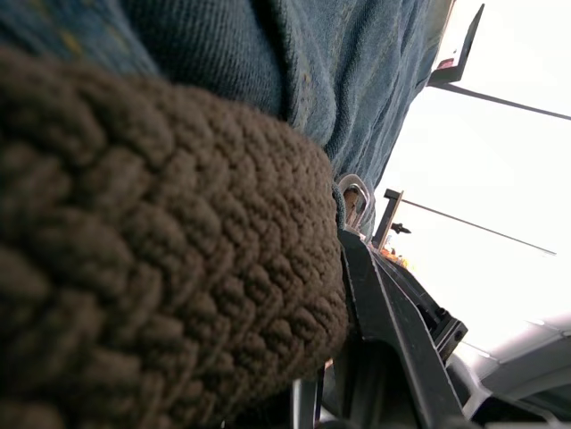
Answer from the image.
Prompt: How far does the dark-brown braid at (134,267) lie from the point of view of this shot? Round it. Answer in a sentence.
Response: The camera sees the dark-brown braid at (134,267) at a depth of 4 cm.

Prompt: How far does the point at (343,397) lie from the point of view of this shot? Round it. Answer in a sentence.
Response: The camera sees the point at (343,397) at a depth of 6 cm.

Prompt: How far does the point at (278,143) lie from the point of view of this shot? Round it. Answer in a sentence.
Response: The camera sees the point at (278,143) at a depth of 6 cm.

Prompt: How far does the point at (270,95) lie from the point of view of this shot? Round it. Answer in a sentence.
Response: The camera sees the point at (270,95) at a depth of 7 cm.

